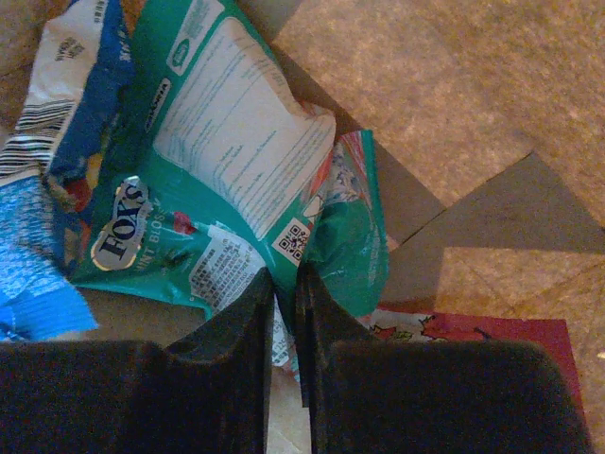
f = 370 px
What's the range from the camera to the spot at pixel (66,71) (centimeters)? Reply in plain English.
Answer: Measured from the camera, the spot at pixel (66,71) is 12.2 centimeters away.
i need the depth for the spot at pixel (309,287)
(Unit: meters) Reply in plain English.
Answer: The estimated depth of the spot at pixel (309,287) from the camera is 0.118 meters.
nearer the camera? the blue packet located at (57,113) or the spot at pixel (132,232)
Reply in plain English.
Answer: In the comparison between the blue packet located at (57,113) and the spot at pixel (132,232), the closer to the camera is the blue packet located at (57,113).
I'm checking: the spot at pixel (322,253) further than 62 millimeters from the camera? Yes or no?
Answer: Yes.
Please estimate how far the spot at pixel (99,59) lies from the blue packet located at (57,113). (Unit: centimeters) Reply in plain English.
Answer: The distance from the spot at pixel (99,59) to the blue packet located at (57,113) is 2.4 centimeters.
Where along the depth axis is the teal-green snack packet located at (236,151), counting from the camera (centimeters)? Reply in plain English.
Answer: From the lens, the teal-green snack packet located at (236,151) is about 13.8 centimeters away.
